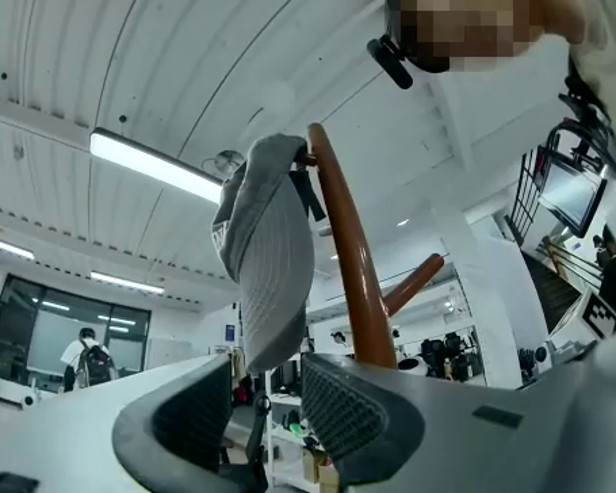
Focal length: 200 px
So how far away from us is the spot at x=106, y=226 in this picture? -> 181.9 centimetres.
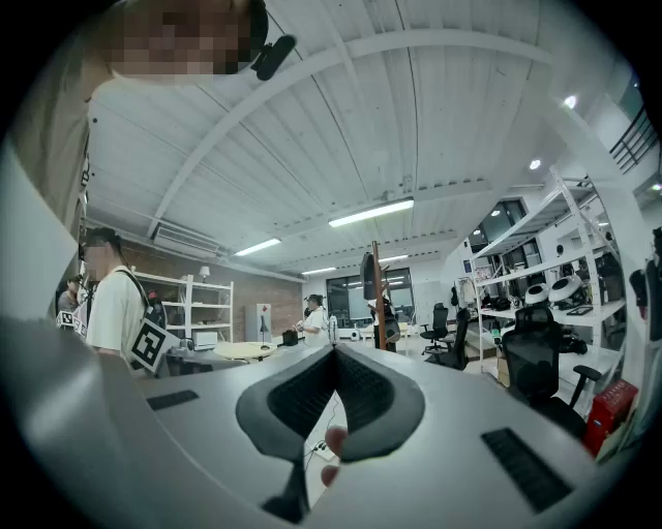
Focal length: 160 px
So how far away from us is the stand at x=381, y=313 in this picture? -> 82.2 centimetres.
